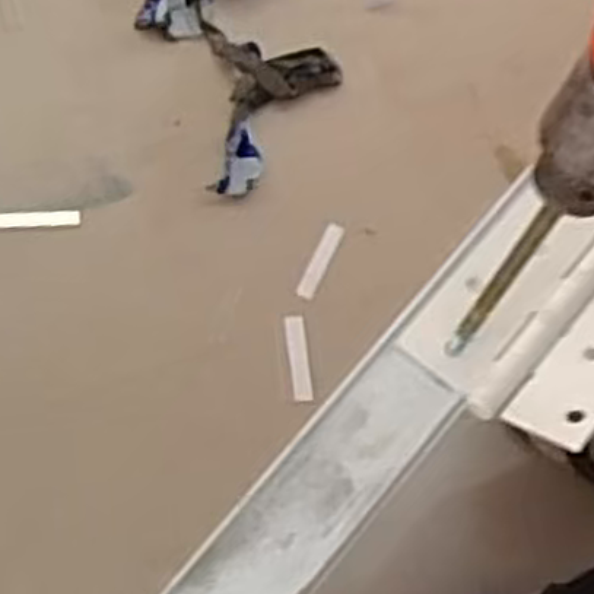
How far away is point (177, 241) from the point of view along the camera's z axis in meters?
1.29

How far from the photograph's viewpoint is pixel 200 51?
140.5 centimetres

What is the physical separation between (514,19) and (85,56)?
0.56 m

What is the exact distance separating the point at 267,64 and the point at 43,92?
291 millimetres

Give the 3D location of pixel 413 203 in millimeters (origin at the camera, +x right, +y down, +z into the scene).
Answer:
(139, -112, 1324)

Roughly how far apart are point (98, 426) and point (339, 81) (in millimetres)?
536

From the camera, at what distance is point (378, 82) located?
4.561ft

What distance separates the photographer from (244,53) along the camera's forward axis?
4.486ft

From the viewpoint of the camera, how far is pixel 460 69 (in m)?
1.40

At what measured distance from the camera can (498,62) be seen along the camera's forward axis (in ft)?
4.60

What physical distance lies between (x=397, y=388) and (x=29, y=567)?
0.89 meters

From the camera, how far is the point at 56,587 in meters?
1.15

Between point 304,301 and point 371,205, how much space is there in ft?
0.50

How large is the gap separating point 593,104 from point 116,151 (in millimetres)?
1148

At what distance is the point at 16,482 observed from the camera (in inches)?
47.13

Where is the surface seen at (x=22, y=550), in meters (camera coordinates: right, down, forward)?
(-0.308, 0.286, 1.163)

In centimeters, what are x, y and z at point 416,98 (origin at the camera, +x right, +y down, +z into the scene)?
(14.7, -24.8, 138.1)

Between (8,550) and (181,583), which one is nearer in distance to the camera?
(181,583)

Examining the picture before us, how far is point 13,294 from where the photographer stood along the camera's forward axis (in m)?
1.25
